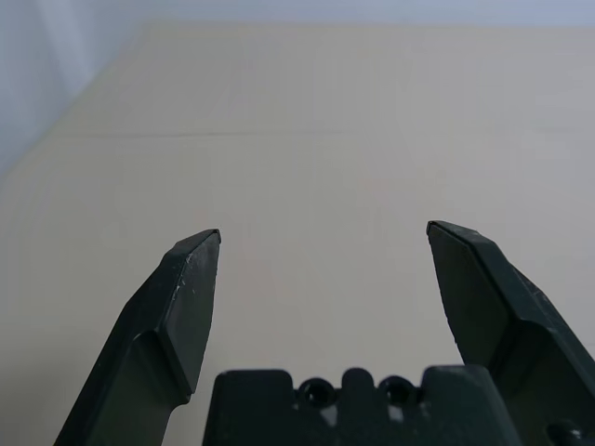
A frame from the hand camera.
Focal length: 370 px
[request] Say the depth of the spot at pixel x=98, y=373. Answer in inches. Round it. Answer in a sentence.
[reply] That's 3 inches.
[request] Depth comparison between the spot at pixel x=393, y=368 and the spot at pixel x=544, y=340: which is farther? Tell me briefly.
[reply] The spot at pixel x=393, y=368, by depth.
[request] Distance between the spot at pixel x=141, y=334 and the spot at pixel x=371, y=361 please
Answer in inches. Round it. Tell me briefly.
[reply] About 7 inches apart.
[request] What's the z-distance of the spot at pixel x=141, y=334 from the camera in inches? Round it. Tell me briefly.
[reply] Somewhere near 3 inches.
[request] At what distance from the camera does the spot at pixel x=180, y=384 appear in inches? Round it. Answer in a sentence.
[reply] It's about 3 inches away.
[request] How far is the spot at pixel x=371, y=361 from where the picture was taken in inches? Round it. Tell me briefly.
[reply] Roughly 9 inches from the viewpoint.
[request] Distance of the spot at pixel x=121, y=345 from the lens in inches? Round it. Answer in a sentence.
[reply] I'd say 3 inches.
